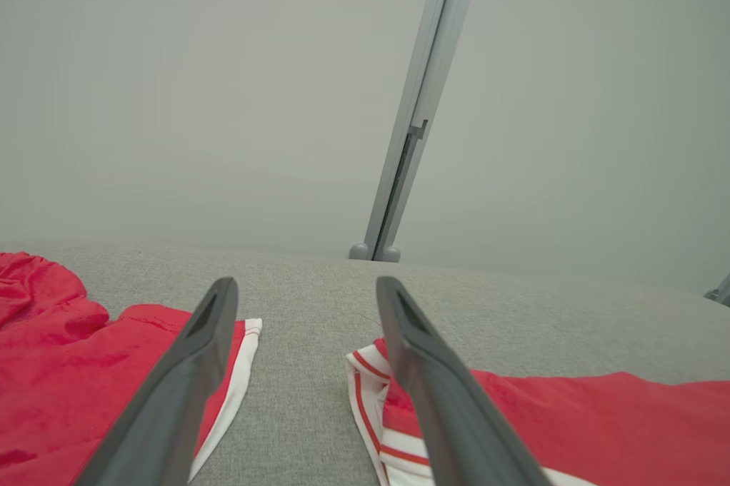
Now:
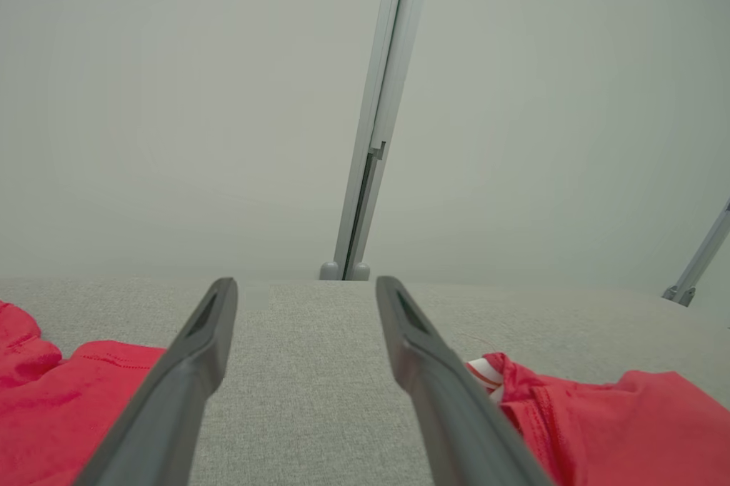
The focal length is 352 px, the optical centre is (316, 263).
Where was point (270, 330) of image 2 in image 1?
[312, 304]
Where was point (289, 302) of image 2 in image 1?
[329, 279]
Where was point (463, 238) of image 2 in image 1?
[500, 226]
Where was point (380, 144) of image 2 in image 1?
[421, 122]
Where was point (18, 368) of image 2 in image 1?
[67, 326]
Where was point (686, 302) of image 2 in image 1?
[729, 305]
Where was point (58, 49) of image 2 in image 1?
[99, 11]
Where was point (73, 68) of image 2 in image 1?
[113, 31]
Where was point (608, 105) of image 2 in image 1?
[667, 92]
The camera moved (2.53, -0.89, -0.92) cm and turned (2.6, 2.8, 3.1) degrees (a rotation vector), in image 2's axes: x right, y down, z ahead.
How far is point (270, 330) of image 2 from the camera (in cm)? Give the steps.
Same point in image 1: (312, 304)
Lens distortion: small
With the camera's turn undone = (312, 304) rotated by (-2.6, -2.8, -3.1) degrees = (297, 321)
Parallax in x = 297 - 270 = 27 px
Pixels from centre = 297 - 316 = -19 px
Depth = (focal length × move right - pixels from centre × move ahead) / parallax = (352 × 2.53 - (-19) × (-0.92)) / 27 = (890.56 - 17.48) / 27 = 873.08 / 27 = 32.3 cm
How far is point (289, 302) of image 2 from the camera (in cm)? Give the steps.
Same point in image 1: (329, 279)
Lens distortion: small
With the camera's turn undone = (329, 279) rotated by (-2.6, -2.8, -3.1) degrees = (313, 295)
Parallax in x = 313 - 289 = 24 px
Pixels from centre = 313 - 316 = -3 px
Depth = (focal length × move right - pixels from centre × move ahead) / parallax = (352 × 2.53 - (-3) × (-0.92)) / 24 = (890.56 - 2.76) / 24 = 887.8 / 24 = 37.0 cm
